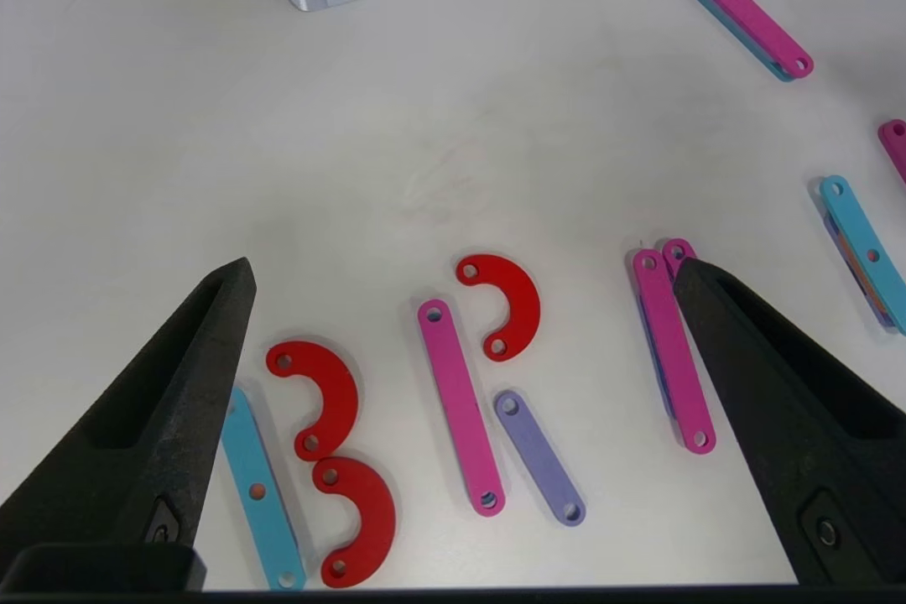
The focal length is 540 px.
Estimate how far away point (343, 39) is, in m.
0.371
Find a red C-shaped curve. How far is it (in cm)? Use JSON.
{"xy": [299, 357], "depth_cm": 32.2}
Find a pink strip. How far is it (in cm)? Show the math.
Pixel: (434, 315)
Edges: (429, 300), (492, 515)
Apparent span = √((492 − 429)² + (515 − 300)²) = 224 px
Actual span ≈ 13.2 cm
Depth = focal length × actual span ÷ apparent span = 540 × 13.2 ÷ 224 = 31.8 cm
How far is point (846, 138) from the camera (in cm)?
38.6
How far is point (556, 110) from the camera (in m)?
0.372
